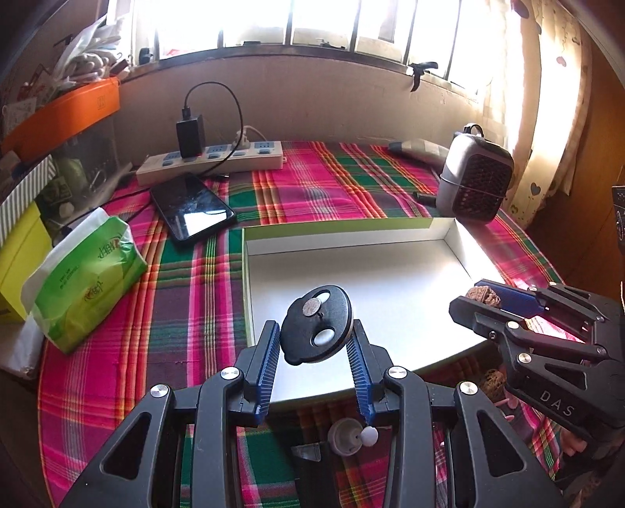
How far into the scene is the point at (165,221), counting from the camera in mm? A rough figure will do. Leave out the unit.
244
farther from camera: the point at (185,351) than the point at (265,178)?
No
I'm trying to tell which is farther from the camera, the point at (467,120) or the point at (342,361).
point at (467,120)
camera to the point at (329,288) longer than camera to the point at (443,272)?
No
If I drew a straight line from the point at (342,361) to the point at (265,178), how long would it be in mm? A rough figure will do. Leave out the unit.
274
